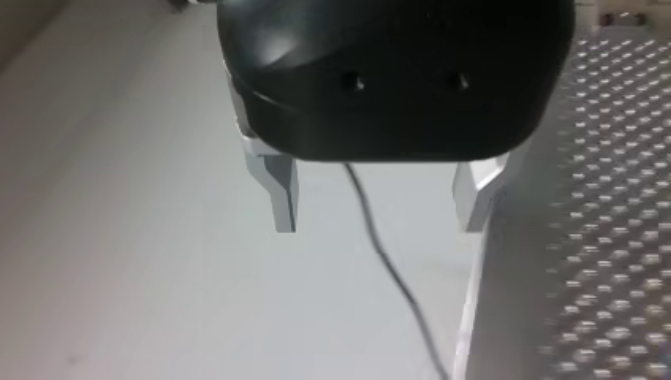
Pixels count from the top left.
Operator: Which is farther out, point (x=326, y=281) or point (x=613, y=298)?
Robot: Point (x=326, y=281).
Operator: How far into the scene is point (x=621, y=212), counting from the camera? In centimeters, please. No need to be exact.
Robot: 37 centimetres.
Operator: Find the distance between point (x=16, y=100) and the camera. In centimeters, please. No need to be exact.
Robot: 63 centimetres.
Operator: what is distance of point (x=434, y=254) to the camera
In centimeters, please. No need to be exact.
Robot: 38 centimetres.
